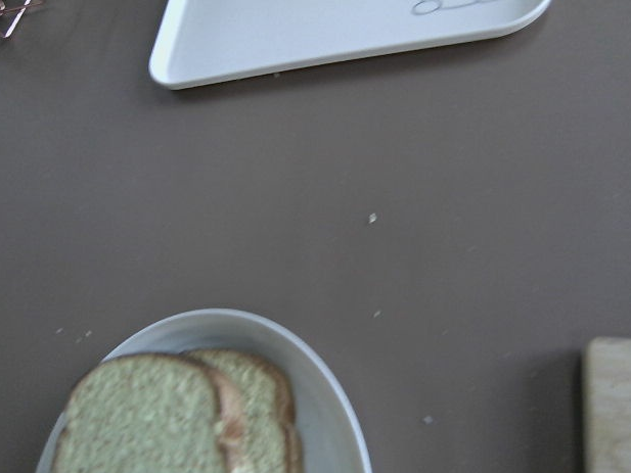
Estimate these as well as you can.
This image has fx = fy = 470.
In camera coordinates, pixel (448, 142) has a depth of 11.3 in.
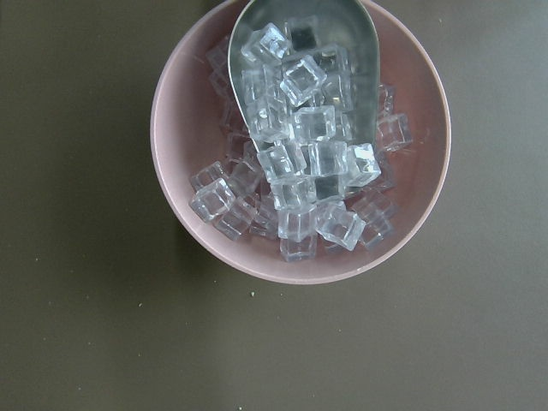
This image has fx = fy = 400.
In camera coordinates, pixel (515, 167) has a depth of 14.5 in.
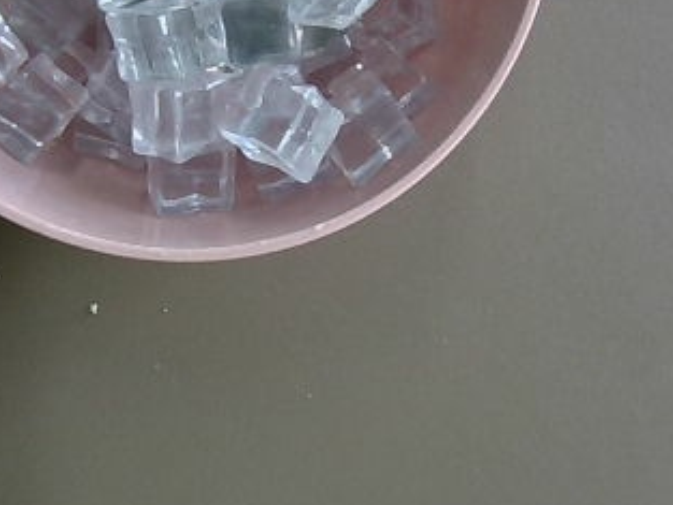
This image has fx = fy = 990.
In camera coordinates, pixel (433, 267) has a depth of 14.6 in.
